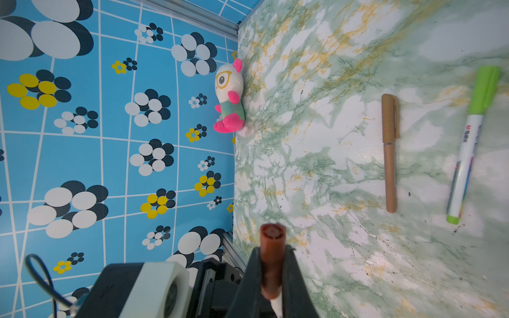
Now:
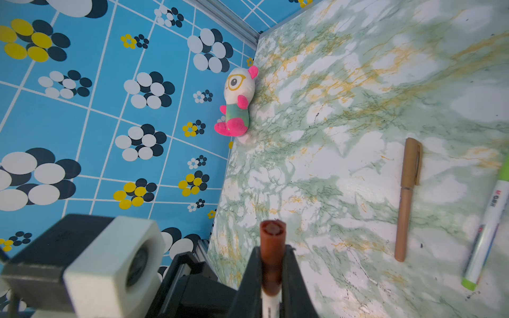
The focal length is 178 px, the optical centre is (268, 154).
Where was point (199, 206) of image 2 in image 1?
[217, 203]
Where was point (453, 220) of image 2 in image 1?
[434, 163]
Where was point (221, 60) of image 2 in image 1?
[207, 61]
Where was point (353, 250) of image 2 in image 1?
[352, 212]
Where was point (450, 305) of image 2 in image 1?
[440, 242]
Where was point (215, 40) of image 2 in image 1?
[198, 43]
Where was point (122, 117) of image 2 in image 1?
[130, 138]
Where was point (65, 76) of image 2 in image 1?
[74, 114]
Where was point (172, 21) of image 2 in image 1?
[153, 37]
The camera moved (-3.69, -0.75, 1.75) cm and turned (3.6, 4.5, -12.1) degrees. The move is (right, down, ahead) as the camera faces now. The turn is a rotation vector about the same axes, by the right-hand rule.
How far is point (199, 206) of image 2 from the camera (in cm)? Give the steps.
In image 1: (217, 203)
Lens distortion: small
With the camera's turn undone = (217, 203) rotated by (-3.6, -4.5, 12.1) degrees = (190, 203)
Disparity in x = 190 - 199 = -9 px, too small to triangulate
Depth: about 64.0 cm
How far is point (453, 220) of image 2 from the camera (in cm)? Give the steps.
In image 1: (434, 163)
Lens distortion: small
With the camera's turn undone = (434, 163) rotated by (-3.6, -4.5, 12.1) degrees = (405, 205)
Disparity in x = 405 - 453 = -48 px
Pixels from centre = 405 - 268 = 137 px
Depth = (focal length * move right - pixels from centre * move ahead) / disparity = (178 * (-3.69) - 137 * 1.75) / (-48) = (-656.82 - 239.75) / (-48) = -896.57 / (-48) = 18.7 cm
